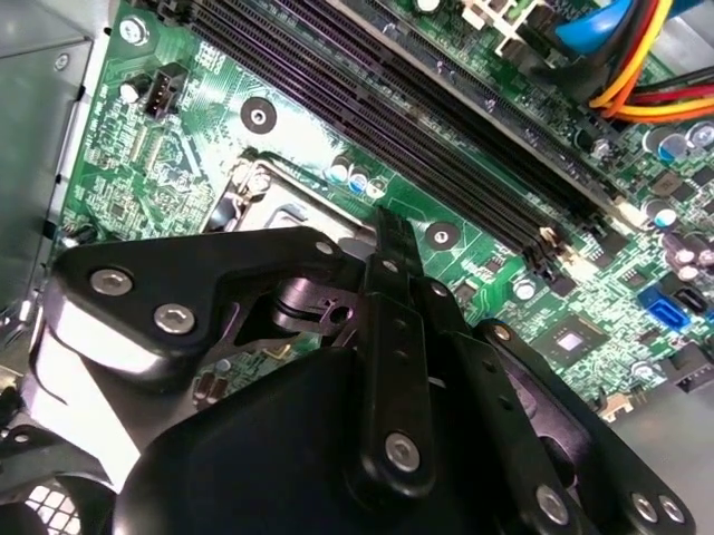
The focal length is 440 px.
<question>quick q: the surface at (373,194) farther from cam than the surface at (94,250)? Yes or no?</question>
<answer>Yes</answer>
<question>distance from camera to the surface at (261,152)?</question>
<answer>150 millimetres</answer>
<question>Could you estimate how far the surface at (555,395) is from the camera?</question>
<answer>104 millimetres</answer>
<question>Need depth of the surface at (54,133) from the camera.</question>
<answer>156 millimetres</answer>
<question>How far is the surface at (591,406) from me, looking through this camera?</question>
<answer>179 millimetres</answer>
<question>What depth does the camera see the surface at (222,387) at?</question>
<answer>217 millimetres</answer>
